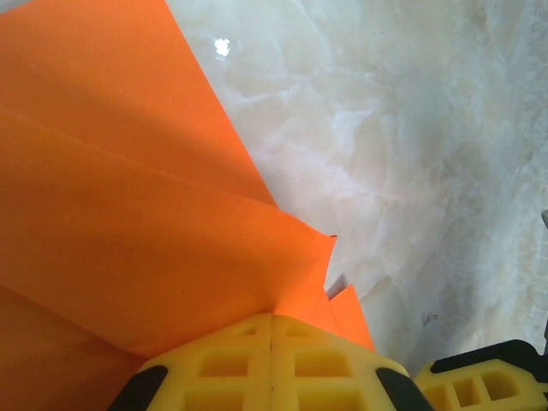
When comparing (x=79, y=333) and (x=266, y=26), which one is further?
(x=266, y=26)

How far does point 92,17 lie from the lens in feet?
0.20

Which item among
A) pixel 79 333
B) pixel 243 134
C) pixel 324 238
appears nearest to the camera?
pixel 79 333

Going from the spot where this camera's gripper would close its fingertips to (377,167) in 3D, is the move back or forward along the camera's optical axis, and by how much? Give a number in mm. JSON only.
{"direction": "forward", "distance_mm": 29}

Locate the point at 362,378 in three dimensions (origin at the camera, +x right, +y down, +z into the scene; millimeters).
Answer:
(17, 31, 60)

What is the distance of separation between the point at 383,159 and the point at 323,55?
45mm

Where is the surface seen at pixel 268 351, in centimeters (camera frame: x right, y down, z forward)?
(0.0, 3.0, 7.0)

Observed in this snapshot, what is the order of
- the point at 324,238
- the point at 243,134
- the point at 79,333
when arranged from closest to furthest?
the point at 79,333 → the point at 243,134 → the point at 324,238

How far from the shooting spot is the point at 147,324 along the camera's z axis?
7.1 cm

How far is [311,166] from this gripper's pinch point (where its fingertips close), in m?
0.05

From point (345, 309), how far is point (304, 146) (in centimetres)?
5.9

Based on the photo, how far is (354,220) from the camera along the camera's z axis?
117 millimetres

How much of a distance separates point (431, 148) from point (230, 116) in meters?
0.10

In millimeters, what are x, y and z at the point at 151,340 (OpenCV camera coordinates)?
(-25, 28, 72)

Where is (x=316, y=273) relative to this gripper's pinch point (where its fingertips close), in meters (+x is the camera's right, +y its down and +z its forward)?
(0.014, -0.015, 0.007)

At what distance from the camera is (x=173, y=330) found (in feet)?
0.24

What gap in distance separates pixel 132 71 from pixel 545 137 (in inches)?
12.24

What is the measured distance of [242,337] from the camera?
0.08 m

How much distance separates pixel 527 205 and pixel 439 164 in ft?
0.48

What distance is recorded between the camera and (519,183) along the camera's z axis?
0.749ft

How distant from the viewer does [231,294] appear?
0.270ft

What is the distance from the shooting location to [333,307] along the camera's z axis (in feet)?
0.37

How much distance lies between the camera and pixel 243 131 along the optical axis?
3.39 inches

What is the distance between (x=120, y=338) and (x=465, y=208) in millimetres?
173

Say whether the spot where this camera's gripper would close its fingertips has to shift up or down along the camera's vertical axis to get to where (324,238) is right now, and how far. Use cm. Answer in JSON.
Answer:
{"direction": "up", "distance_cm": 2.5}

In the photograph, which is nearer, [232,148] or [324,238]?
[232,148]
